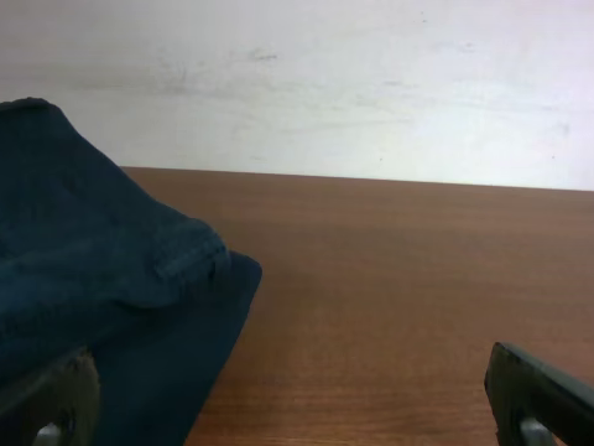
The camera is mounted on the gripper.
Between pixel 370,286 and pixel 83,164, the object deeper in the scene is pixel 370,286.
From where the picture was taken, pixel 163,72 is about 56 centimetres away.
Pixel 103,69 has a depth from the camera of 56 centimetres.
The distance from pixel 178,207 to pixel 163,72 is 20 centimetres.
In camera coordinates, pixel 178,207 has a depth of 52 centimetres.
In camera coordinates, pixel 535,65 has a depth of 55 centimetres.
